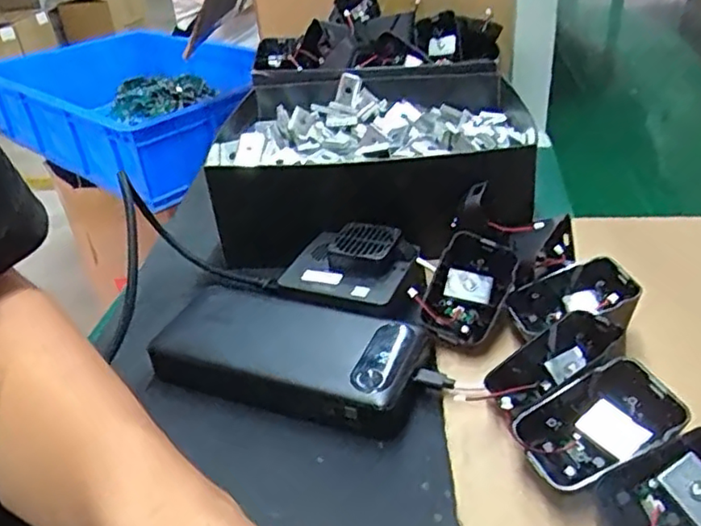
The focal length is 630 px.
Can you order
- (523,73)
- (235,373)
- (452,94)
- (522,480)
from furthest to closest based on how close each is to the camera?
(523,73)
(452,94)
(235,373)
(522,480)

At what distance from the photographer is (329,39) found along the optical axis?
60.6cm

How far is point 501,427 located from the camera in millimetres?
330

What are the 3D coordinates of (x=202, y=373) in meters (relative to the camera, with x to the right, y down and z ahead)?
(-0.087, 0.065, 0.371)

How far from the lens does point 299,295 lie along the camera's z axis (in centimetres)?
41.0

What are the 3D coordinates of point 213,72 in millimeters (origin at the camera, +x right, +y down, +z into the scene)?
(-309, -430, 1420)

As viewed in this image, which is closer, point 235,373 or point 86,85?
point 235,373

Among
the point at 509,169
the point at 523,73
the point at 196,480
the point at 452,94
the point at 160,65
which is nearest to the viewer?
the point at 196,480

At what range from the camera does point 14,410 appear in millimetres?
259

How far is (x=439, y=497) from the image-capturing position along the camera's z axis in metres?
0.298

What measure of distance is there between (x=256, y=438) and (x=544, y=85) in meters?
0.533

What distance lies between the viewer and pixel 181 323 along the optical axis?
38.9 cm

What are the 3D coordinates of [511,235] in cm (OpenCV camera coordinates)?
(10.3, -1.7, 40.5)

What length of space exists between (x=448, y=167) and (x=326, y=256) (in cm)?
10.3

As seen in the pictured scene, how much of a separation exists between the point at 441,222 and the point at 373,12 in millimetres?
336

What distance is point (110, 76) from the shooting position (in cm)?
155.7

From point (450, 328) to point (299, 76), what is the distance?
1.158 feet

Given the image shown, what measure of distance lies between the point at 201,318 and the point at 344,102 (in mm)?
294

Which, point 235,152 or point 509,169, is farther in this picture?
point 235,152

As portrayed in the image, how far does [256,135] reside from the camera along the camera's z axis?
491 mm

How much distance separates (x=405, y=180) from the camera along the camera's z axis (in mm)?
455

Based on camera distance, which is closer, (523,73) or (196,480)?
(196,480)

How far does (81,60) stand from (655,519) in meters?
1.643
